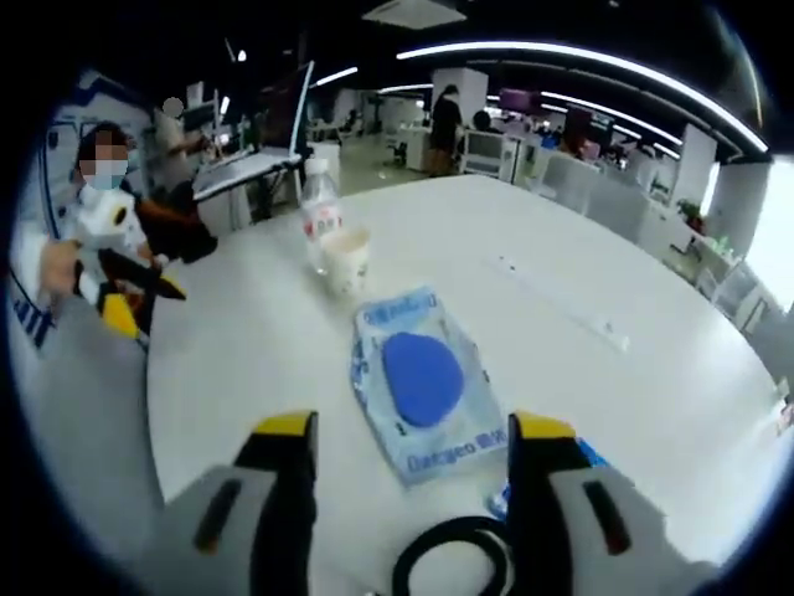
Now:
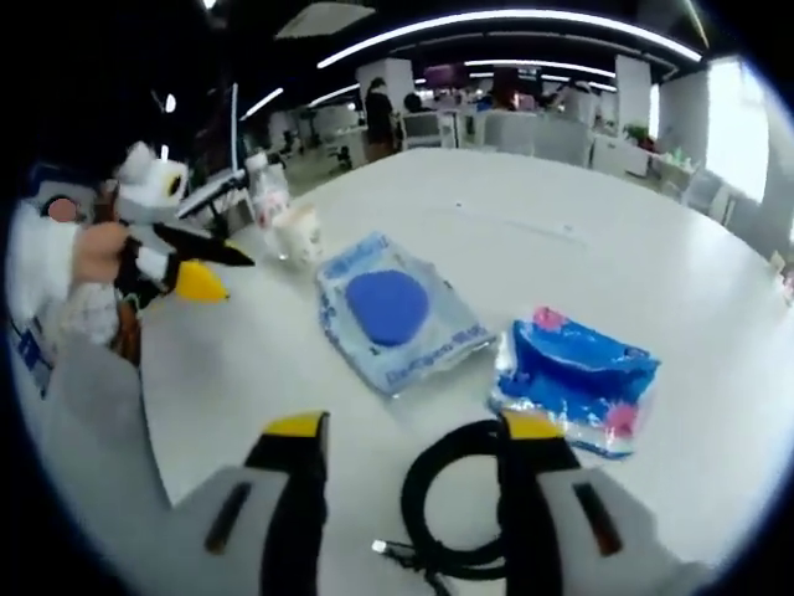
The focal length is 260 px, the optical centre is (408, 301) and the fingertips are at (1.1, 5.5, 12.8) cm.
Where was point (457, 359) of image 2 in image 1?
[476, 463]
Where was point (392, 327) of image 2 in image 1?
[422, 406]
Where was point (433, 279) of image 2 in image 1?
[472, 363]
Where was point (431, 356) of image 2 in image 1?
[453, 453]
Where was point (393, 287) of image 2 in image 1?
[431, 358]
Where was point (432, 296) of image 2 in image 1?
[467, 381]
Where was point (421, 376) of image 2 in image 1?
[441, 473]
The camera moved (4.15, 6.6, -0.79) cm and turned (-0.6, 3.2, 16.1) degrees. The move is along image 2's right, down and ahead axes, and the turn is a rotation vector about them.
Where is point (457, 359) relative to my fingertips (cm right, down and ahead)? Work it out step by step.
Match in image 1: (476, 463)
Lens distortion: too large to triangulate
Depth: about 18.7 cm
Right of the camera = (x - centre x) * depth / focal length = (457 - 408) * 18.7 / 260 = 3.5 cm
Down from the camera = (y - centre y) * depth / focal length = (359 - 301) * 18.7 / 260 = 4.2 cm
From the fingertips = (right, down, depth) - fingertips = (3.5, 4.2, 18.7) - (1.1, 5.5, 12.8) = (2.4, -1.3, 5.9) cm
Between the fingers? no
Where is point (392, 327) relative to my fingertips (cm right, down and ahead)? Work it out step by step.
Match in image 1: (422, 406)
Lens distortion: too large to triangulate
Depth: about 23.3 cm
Right of the camera = (x - centre x) * depth / focal length = (392 - 408) * 23.3 / 260 = -1.4 cm
Down from the camera = (y - centre y) * depth / focal length = (327 - 301) * 23.3 / 260 = 2.3 cm
From the fingertips = (right, down, depth) - fingertips = (-1.4, 2.3, 23.3) - (1.1, 5.5, 12.8) = (-2.5, -3.2, 10.5) cm
Between the fingers? no
